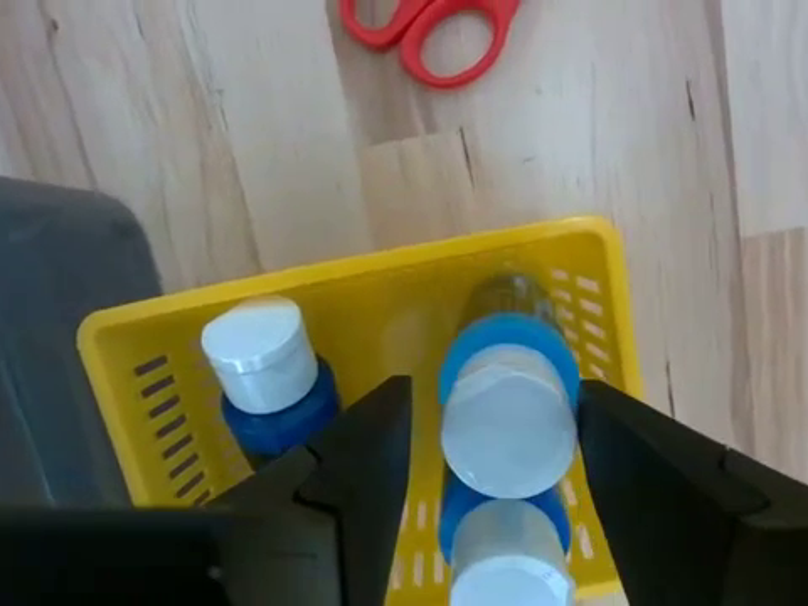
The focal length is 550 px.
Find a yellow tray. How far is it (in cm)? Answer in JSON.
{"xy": [382, 300], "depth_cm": 20.4}
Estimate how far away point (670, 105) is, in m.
0.190
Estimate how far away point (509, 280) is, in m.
0.182
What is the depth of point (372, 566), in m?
0.076
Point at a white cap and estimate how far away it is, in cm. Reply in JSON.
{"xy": [255, 342], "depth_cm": 14.5}
